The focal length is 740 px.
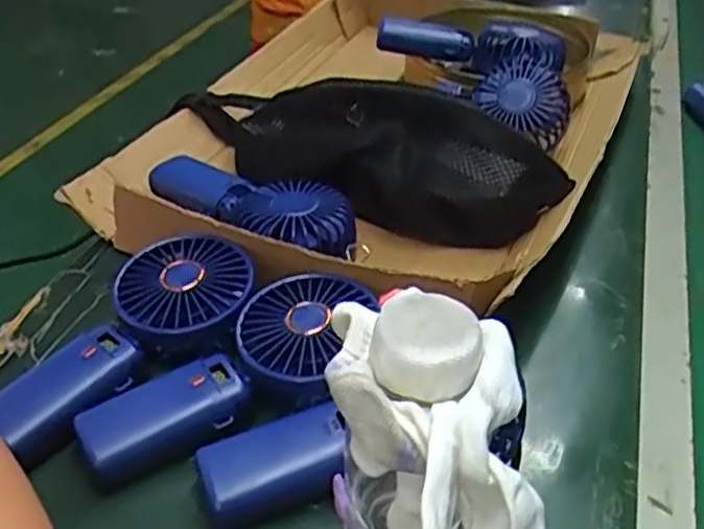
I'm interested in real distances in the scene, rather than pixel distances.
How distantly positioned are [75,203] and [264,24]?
86.8 cm

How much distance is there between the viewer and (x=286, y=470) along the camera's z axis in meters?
0.373

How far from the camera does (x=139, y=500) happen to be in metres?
0.389

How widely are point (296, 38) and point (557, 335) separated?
50.2 cm

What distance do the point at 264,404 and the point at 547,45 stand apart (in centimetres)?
41.3

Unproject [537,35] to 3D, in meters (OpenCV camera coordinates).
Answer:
(0.166, -0.205, 0.661)

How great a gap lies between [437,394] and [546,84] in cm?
42.9

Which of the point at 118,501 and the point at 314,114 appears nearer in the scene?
the point at 118,501

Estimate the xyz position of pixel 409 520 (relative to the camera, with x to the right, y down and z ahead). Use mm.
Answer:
(23, 103, 297)

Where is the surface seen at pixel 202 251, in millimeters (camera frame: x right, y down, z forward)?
(-99, -9, 488)

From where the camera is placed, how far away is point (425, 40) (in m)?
0.674

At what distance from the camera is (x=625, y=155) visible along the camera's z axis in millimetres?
677

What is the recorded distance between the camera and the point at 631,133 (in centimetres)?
71.1

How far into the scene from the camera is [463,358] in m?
0.278

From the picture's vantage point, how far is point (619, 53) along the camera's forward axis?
2.548ft

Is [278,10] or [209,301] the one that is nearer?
[209,301]

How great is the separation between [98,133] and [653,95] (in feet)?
4.962

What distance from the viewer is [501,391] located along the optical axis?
0.278 m

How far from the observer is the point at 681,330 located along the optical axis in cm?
52.0

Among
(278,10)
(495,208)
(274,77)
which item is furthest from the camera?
(278,10)

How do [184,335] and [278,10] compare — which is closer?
[184,335]

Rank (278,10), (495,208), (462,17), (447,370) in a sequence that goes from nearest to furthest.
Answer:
1. (447,370)
2. (495,208)
3. (462,17)
4. (278,10)

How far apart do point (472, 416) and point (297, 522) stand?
159mm
